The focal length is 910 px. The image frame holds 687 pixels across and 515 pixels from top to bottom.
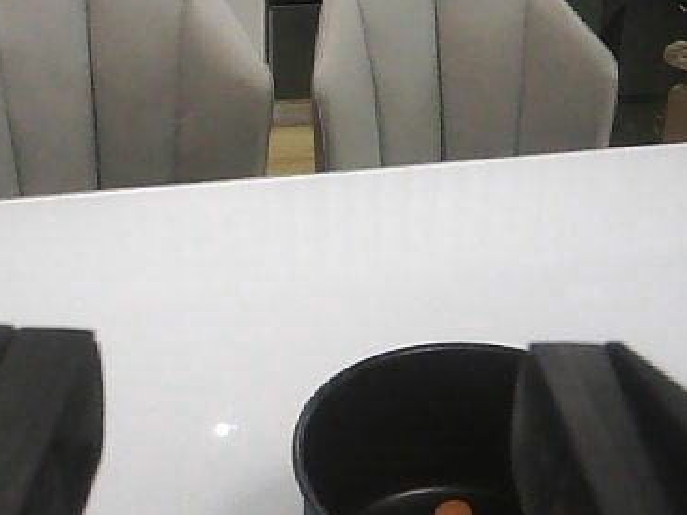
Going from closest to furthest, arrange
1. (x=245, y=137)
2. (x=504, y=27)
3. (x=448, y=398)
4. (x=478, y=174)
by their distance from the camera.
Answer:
(x=448, y=398) < (x=478, y=174) < (x=245, y=137) < (x=504, y=27)

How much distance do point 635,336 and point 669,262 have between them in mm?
138

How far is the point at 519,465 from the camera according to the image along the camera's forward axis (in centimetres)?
11.3

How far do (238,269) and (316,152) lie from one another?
59.8 cm

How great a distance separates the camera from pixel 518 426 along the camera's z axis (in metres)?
0.114

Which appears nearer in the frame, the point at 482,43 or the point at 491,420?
the point at 491,420

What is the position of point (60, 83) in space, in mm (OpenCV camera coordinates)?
(-403, -248, 1277)

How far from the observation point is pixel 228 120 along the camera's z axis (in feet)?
4.210

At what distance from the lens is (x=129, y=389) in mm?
581

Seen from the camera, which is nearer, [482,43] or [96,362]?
[96,362]

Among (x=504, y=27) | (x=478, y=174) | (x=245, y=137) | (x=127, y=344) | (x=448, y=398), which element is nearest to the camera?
(x=448, y=398)

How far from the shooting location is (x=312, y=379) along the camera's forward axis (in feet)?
1.956

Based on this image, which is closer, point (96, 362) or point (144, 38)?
point (96, 362)

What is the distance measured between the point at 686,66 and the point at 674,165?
0.989 meters

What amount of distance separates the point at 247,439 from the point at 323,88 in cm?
80.2

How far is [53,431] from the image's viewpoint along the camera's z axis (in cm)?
8.7

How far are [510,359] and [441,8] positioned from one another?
1050 mm

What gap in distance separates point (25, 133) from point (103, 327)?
71.0 cm

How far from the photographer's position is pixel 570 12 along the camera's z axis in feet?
4.541

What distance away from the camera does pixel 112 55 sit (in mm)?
1297

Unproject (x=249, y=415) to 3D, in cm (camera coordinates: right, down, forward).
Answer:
(-5.7, 9.4, 56.0)

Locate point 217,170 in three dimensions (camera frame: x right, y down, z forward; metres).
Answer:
(-0.182, -0.125, 1.309)

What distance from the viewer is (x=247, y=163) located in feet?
4.235
